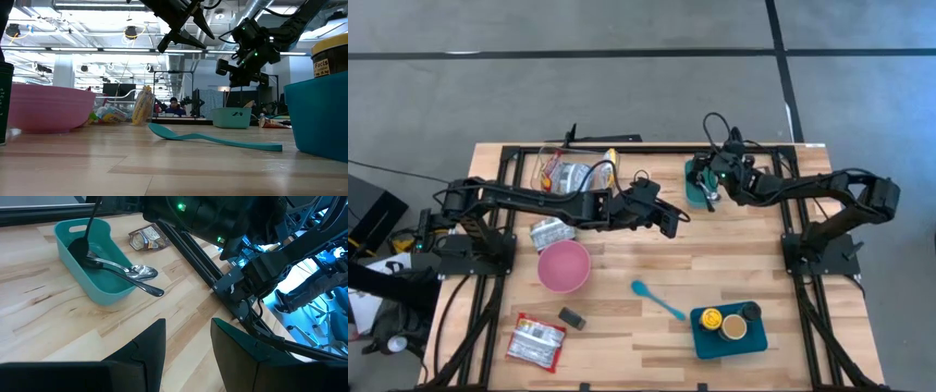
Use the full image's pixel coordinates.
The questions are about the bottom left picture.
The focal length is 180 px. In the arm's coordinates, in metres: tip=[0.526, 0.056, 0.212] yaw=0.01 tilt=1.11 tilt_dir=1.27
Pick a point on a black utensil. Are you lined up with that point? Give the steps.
Black utensil: pixel (81, 248)
Going straight down, the gripper lands at: (105, 388)
Gap right in the picture: about -0.104 m
Gap up in the picture: about 0.207 m
Picture right, in the arm's axes = (cos(yaw), sin(yaw)) = (cos(0.01), sin(0.01)) = (1.000, 0.010)
Picture up, in the arm's axes = (-sin(yaw), cos(yaw)) = (-0.010, 1.000)
Move = gap right * picture right + gap up * picture up = -0.104 * (1.000, 0.010) + 0.207 * (-0.010, 1.000) = (-0.106, 0.206) m
New position = tip + move = (0.526, 0.056) + (-0.106, 0.206) = (0.420, 0.262) m
Distance to move = sqrt((-0.106)^2 + 0.206^2) = 0.232 m
Lined up (within 0.02 m)? 0.232 >= 0.02, so no
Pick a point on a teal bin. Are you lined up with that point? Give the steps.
Teal bin: pixel (93, 261)
Going straight down, the gripper lands at: (105, 388)
Gap right in the picture: about -0.079 m
Gap up in the picture: about 0.191 m
Picture right, in the arm's axes = (cos(yaw), sin(yaw)) = (cos(0.01), sin(0.01)) = (1.000, 0.010)
Picture up, in the arm's axes = (-sin(yaw), cos(yaw)) = (-0.010, 1.000)
Move = gap right * picture right + gap up * picture up = -0.079 * (1.000, 0.010) + 0.191 * (-0.010, 1.000) = (-0.081, 0.190) m
New position = tip + move = (0.526, 0.056) + (-0.081, 0.190) = (0.445, 0.246) m
Distance to move = sqrt((-0.081)^2 + 0.190^2) = 0.207 m
Lined up (within 0.02 m)? 0.207 >= 0.02, so no
